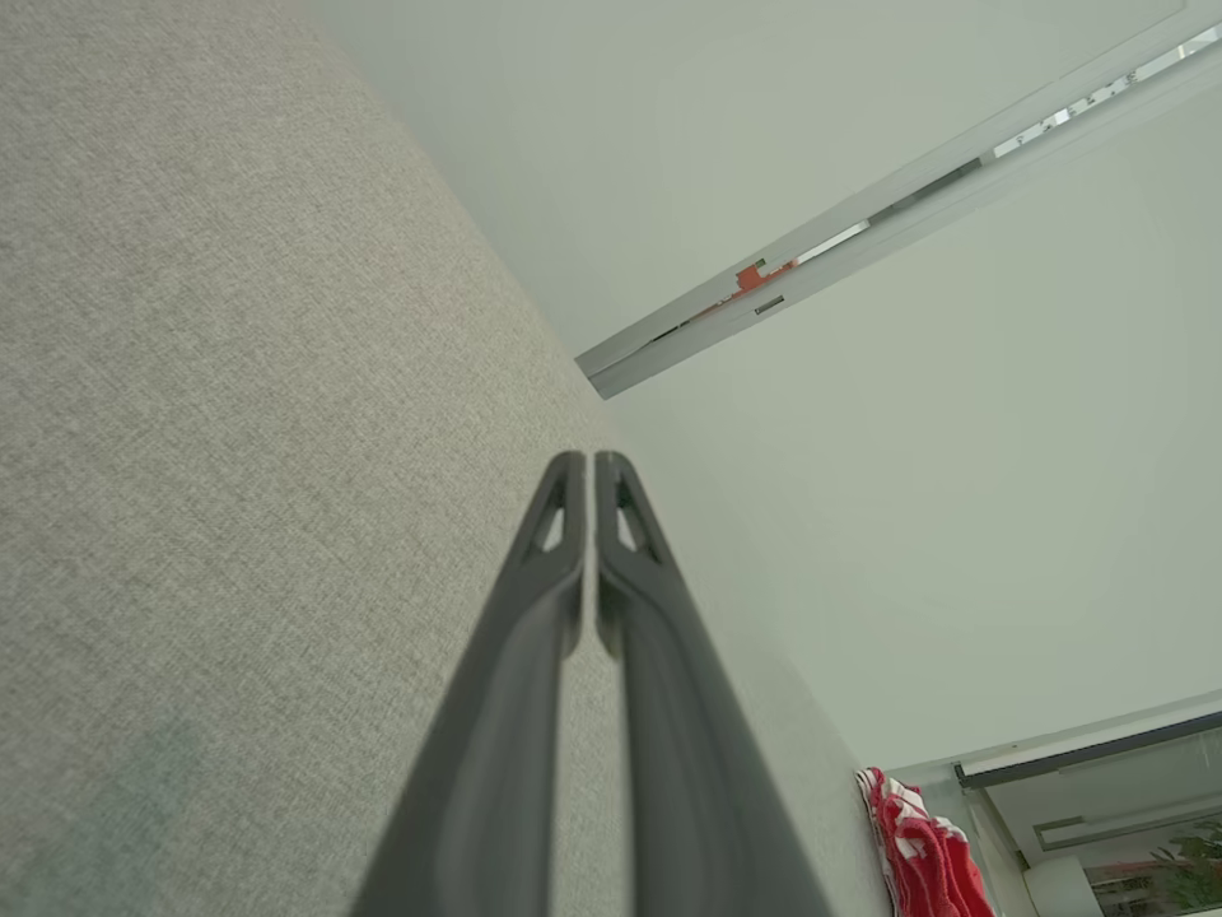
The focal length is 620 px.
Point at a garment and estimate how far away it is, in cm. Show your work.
Position in the image: (922, 846)
Endpoints: (883, 855), (963, 833)
Apparent size = sqrt((963 - 883)^2 + (855 - 833)^2) = 83 px
True size: about 6.9 cm
Depth = focal length * true size / apparent size = 620 * 6.9 / 83 = 51.5 cm
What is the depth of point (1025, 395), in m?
0.733
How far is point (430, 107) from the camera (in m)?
0.661
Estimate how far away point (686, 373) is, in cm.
79.1
